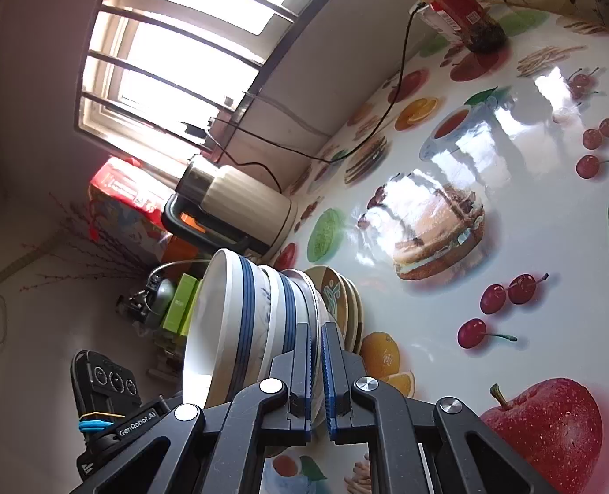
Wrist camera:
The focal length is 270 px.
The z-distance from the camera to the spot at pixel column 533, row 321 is 10.5 cm.
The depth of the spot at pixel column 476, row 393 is 11.5 cm.
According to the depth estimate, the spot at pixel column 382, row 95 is 44.9 cm from the camera.
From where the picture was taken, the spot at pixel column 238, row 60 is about 48.8 cm away.
